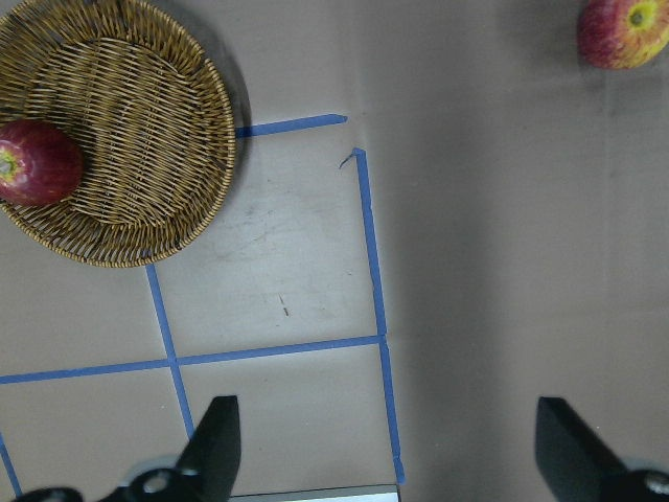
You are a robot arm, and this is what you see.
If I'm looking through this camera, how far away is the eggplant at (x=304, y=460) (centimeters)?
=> can't see any eggplant
Please verify whether the lens is less than 30 centimeters from the spot at (x=306, y=336).
=> no
For the streaky apple at (x=624, y=31) and the spot at (x=285, y=207), which is farther from the camera?
=> the spot at (x=285, y=207)
